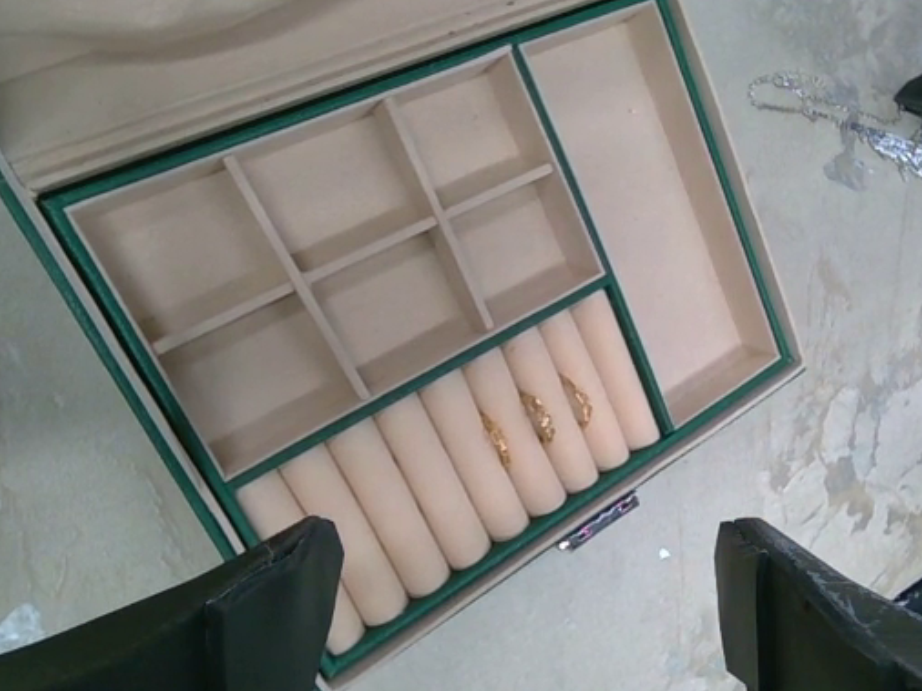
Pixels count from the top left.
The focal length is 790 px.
Question: When adding a border on one side to centre the lid at (119, 57), which side gets the border, right or left?
Answer: Left

Question: Which way should the lid at (119, 57) be pushed to move it toward the nearest side edge of the photo, right or left?
Answer: Left

